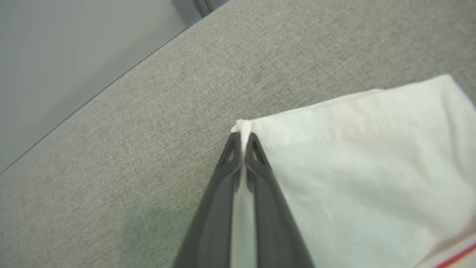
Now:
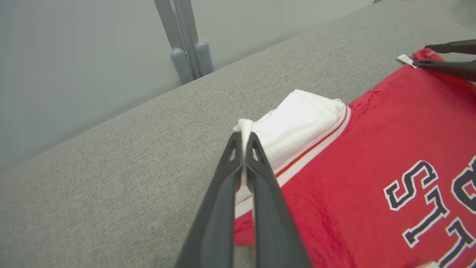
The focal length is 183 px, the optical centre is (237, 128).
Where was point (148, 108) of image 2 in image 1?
[95, 108]
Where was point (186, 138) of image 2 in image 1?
[168, 191]
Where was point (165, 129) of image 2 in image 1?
[126, 165]
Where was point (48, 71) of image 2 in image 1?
out of view
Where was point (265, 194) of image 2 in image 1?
on the gripper
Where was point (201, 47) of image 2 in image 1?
out of view
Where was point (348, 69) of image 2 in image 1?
out of view
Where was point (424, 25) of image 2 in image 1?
out of view
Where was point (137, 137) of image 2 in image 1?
[81, 178]
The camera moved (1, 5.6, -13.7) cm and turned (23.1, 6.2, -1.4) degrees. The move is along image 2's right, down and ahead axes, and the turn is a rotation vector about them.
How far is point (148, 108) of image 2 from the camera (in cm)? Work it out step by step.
In image 1: (95, 108)
Lens distortion: small
Corrected for the turn = (95, 108) rotated by (-23.1, -6.2, 1.4) degrees = (54, 181)
Shift in x = 54 - 148 = -94 px
Pixels from centre = 54 - 237 = -183 px
Depth = (focal length · move right - pixels from centre · move ahead) / shift = (183 · 1 - (-183) · (-13.7)) / (-94) = (183 - 2507.1) / (-94) = -2324.1 / (-94) = 24.7 cm
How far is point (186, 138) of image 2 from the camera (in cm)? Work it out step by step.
In image 1: (168, 191)
Lens distortion: small
Corrected for the turn = (168, 191) rotated by (-23.1, -6.2, 1.4) degrees = (117, 298)
Shift in y = 298 - 138 = 160 px
Pixels from centre = 298 - 128 = 170 px
Depth = (focal length · move down - pixels from centre · move ahead) / shift = (183 · 5.6 - 170 · (-13.7)) / 160 = (1024.8 - (-2329)) / 160 = 3353.8 / 160 = 21.0 cm
